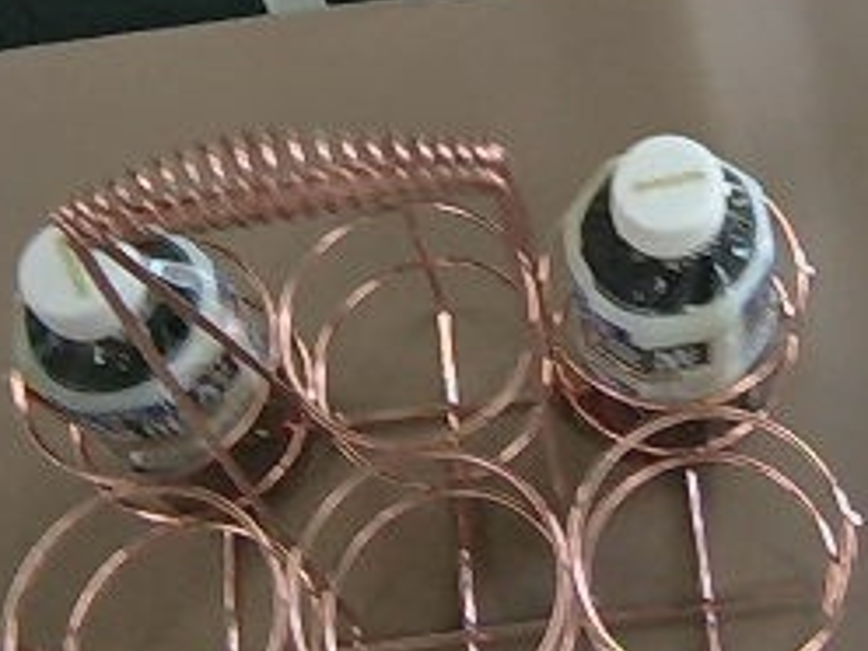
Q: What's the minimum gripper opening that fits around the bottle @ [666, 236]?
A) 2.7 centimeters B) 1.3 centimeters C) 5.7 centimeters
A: C
